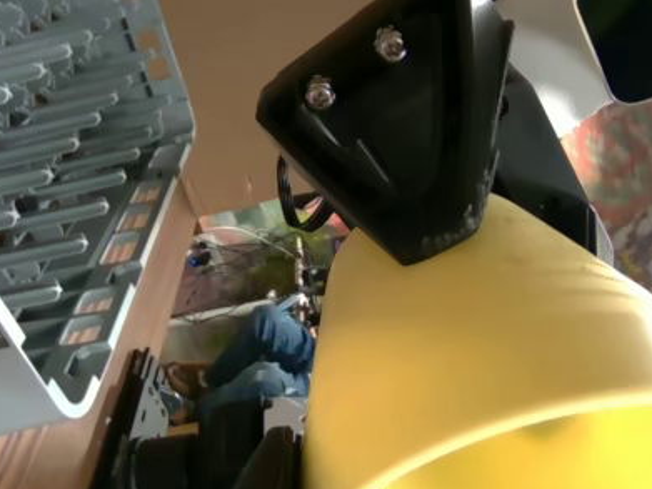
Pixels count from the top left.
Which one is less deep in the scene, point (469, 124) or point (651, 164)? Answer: That's point (469, 124).
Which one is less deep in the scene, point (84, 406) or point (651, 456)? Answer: That's point (651, 456).
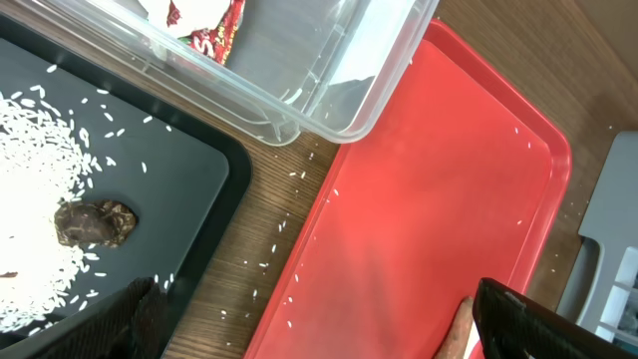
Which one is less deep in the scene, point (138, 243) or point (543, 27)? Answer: That's point (138, 243).
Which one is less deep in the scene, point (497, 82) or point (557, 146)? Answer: That's point (497, 82).
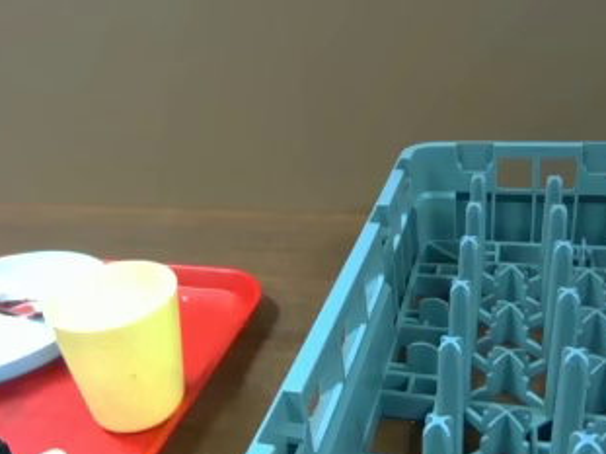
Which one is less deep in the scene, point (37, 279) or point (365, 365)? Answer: That's point (365, 365).
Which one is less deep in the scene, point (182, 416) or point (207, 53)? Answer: That's point (182, 416).
